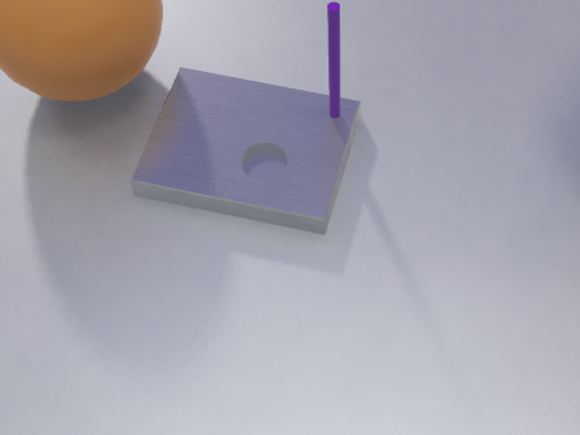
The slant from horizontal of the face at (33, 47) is 67°.
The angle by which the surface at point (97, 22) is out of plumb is 29°.
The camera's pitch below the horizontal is 57°.
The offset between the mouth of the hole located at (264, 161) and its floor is 3 millimetres.
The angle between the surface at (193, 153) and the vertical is 90°.
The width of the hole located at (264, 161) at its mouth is 17 millimetres.
